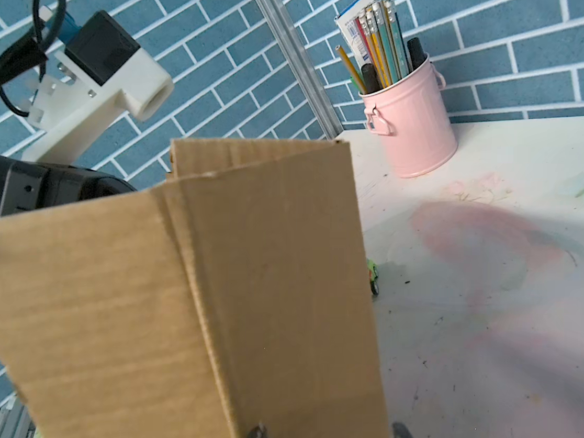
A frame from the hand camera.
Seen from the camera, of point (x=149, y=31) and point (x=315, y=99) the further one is point (x=315, y=99).
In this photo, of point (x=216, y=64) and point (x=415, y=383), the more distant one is point (x=216, y=64).
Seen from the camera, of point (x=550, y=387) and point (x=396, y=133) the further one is point (x=396, y=133).
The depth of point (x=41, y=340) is 9.0 cm.
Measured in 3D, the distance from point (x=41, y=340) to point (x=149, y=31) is 69.6 cm.
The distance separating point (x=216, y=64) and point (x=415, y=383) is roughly 66.4 cm.
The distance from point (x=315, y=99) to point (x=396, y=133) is 39.7 cm.
